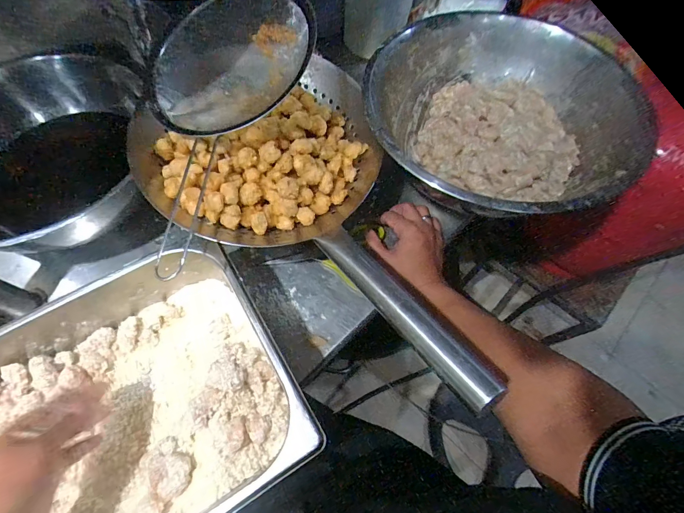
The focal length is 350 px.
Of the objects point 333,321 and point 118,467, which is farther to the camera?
point 333,321

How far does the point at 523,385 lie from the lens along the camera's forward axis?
30.4cm

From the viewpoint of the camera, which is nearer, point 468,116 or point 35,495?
point 35,495

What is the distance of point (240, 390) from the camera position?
0.356 metres

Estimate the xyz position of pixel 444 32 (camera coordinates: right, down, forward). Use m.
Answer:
(0.153, -0.335, 0.530)

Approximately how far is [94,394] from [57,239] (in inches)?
9.41

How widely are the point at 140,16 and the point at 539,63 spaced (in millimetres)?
566

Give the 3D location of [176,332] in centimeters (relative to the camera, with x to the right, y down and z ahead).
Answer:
(-20.7, 9.6, 43.7)

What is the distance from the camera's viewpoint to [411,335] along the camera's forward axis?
0.288 m

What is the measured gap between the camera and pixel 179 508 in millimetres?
316

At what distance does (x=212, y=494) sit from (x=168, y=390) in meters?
0.128

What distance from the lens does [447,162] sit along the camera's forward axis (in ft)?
1.688

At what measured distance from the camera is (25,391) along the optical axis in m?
0.372

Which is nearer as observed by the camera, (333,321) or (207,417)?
(207,417)

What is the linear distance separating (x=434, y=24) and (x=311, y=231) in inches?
14.36

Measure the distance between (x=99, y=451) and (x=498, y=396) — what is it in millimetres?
400

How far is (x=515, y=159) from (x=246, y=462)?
1.573 ft

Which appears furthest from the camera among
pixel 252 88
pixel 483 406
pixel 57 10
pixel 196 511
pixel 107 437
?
pixel 57 10

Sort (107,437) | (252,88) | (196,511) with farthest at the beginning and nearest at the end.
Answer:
(252,88)
(107,437)
(196,511)

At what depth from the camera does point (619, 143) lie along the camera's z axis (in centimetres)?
46.4

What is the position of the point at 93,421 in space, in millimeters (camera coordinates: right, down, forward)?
(-240, 160, 335)

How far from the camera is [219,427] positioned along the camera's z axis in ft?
1.113

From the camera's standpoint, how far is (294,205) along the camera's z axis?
1.342ft
